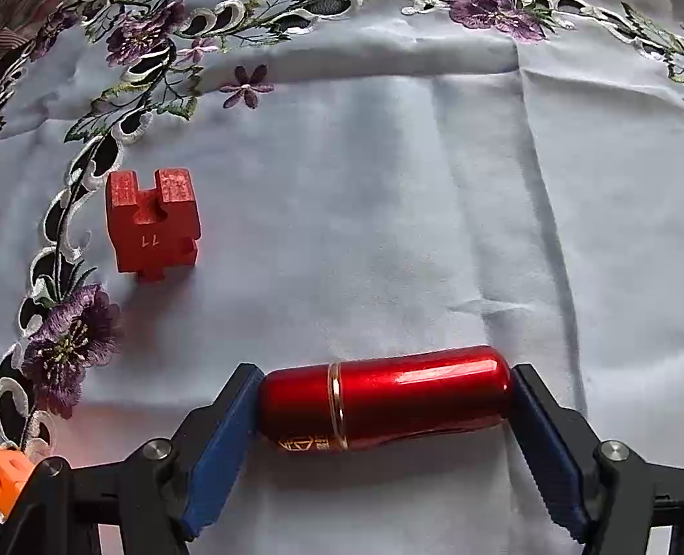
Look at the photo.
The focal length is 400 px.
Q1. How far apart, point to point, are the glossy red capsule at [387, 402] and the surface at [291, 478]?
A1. 4.4cm

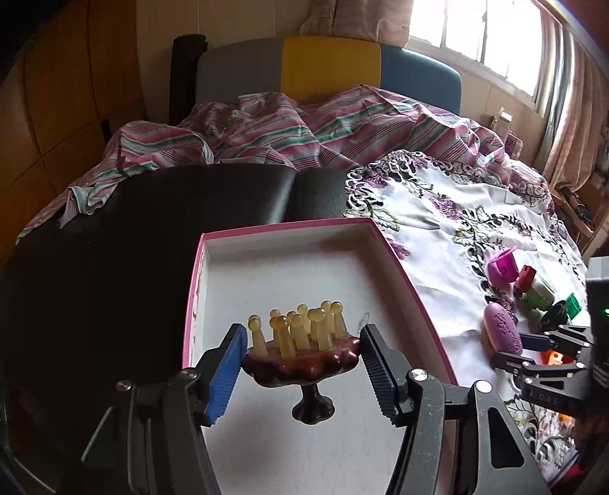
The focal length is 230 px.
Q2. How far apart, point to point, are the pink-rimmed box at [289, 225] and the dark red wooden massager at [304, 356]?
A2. 17.0cm

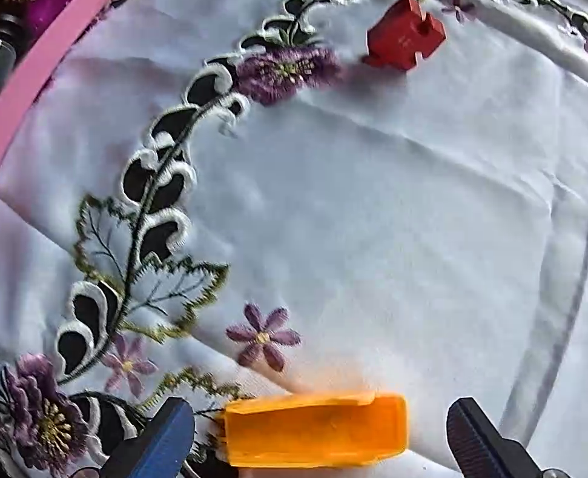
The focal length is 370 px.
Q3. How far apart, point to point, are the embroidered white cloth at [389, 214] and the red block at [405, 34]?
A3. 10.3cm

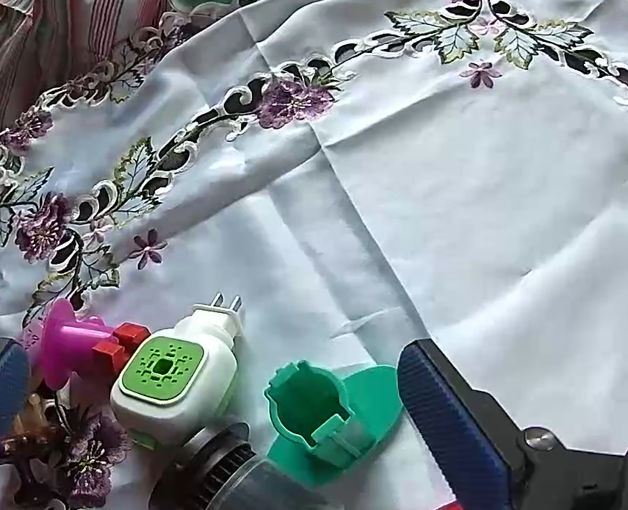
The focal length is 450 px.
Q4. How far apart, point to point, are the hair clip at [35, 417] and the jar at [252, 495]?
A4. 17.4cm

